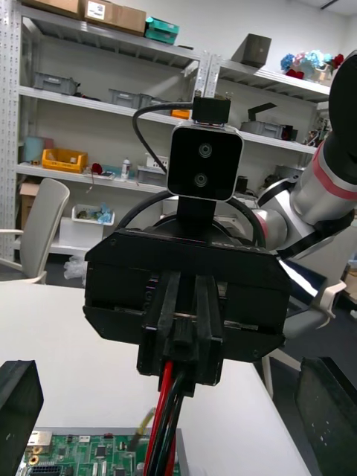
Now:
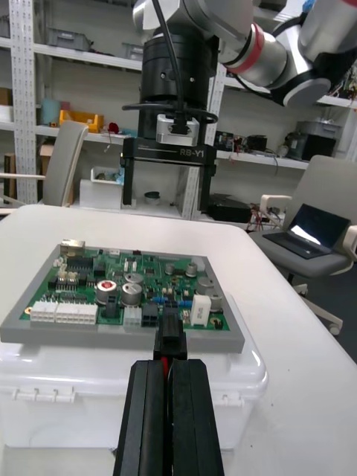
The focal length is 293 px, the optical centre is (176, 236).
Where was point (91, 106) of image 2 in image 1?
[75, 143]
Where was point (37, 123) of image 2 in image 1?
[19, 162]
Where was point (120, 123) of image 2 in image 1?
[103, 161]
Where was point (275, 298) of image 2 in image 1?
[252, 415]
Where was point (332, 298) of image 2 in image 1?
[310, 347]
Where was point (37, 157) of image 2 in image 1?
[17, 194]
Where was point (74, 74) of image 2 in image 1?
[59, 112]
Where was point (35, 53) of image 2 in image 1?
[20, 95]
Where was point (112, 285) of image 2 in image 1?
out of view
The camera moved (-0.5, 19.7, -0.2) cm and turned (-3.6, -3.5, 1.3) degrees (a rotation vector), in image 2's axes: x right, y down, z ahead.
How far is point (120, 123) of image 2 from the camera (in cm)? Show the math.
In image 1: (103, 161)
Lens distortion: small
Corrected for the turn = (103, 161) rotated by (3.6, 3.5, -1.3) degrees = (119, 144)
Shift in y = 144 - 123 = 21 px
Pixels from centre = 144 - 236 = -92 px
Depth = (focal length * move down - pixels from centre * move ahead) / shift = (293 * 19.7 - (-92) * (-0.2)) / 21 = (5772.1 - 18.4) / 21 = 5753.7 / 21 = 274.0 cm
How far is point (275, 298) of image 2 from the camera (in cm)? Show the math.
In image 1: (252, 415)
Lens distortion: small
Corrected for the turn = (252, 415) rotated by (3.6, 3.5, -1.3) degrees = (272, 392)
Shift in y = 392 - 298 = 94 px
Pixels from centre = 392 - 236 = 156 px
Depth = (focal length * move down - pixels from centre * move ahead) / shift = (293 * 19.7 - 156 * (-0.2)) / 94 = (5772.1 - (-31.2)) / 94 = 5803.3 / 94 = 61.7 cm
